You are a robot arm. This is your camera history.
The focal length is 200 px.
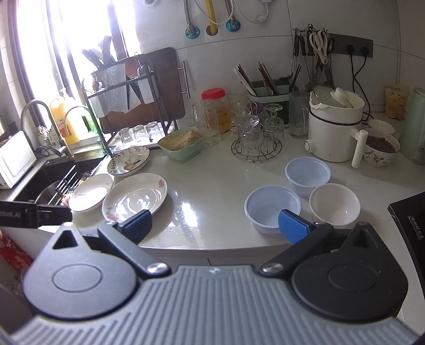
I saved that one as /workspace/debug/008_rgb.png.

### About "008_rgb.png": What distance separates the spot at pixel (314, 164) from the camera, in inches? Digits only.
18.8

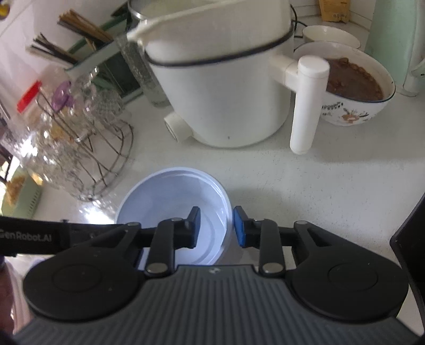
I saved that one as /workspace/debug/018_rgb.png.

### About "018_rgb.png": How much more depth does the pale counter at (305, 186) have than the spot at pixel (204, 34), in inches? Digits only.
3.2

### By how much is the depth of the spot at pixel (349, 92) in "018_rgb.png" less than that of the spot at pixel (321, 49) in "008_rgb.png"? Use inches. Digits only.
13.0

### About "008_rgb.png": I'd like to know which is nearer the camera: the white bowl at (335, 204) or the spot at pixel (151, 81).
white bowl at (335, 204)

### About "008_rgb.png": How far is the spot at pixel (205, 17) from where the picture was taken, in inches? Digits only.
23.2

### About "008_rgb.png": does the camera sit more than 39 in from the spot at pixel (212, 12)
No.

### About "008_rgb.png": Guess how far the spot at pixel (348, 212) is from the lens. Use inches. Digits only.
13.9

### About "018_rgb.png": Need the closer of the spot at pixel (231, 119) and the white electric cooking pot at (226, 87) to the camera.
white electric cooking pot at (226, 87)

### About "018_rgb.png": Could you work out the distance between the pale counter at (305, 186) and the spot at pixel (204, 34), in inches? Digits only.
7.3

